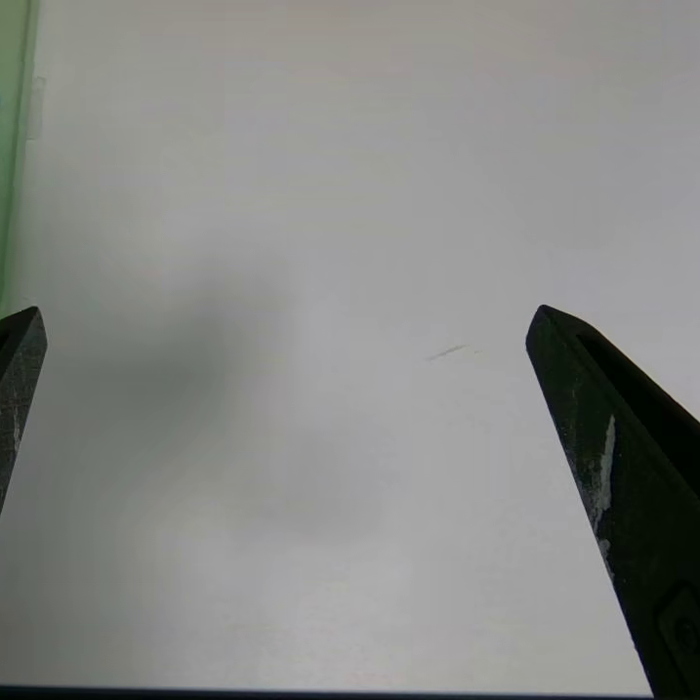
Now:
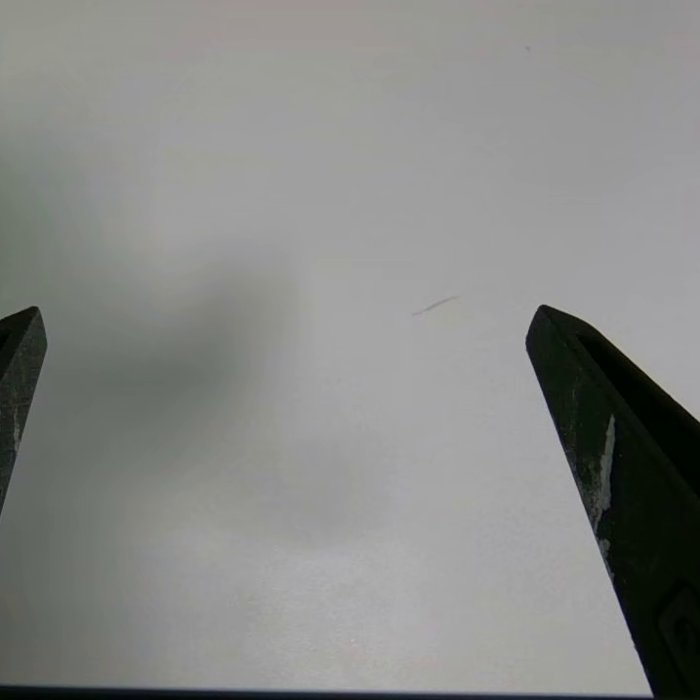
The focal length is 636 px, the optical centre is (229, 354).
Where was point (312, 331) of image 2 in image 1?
[332, 364]
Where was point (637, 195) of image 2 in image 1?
[643, 251]
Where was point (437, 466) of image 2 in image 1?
[446, 499]
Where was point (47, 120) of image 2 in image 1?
[92, 154]
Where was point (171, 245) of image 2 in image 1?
[203, 276]
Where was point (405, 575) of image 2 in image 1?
[411, 603]
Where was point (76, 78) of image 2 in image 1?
[122, 116]
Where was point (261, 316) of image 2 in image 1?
[284, 348]
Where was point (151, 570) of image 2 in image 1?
[169, 585]
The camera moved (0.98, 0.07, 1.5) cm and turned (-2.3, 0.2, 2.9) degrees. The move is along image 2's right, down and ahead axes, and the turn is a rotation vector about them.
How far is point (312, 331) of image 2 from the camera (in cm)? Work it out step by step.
In image 1: (332, 364)
Lens distortion: small
Without the rotation = (332, 364) rotated by (2.3, -0.2, -2.9) degrees = (329, 333)
Disparity in x = 329 - 312 = 17 px
Pixels from centre = 329 - 229 = 100 px
Depth = (focal length * move right - pixels from centre * move ahead) / disparity = (636 * 0.98 - 100 * 1.5) / 17 = (623.28 - 150) / 17 = 473.28 / 17 = 27.8 cm
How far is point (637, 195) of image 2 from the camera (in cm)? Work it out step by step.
In image 1: (643, 251)
Lens distortion: small
Without the rotation = (643, 251) rotated by (2.3, -0.2, -2.9) degrees = (637, 204)
Disparity in y = 204 - 195 = 9 px, too small to triangulate
Depth ~ 29.4 cm
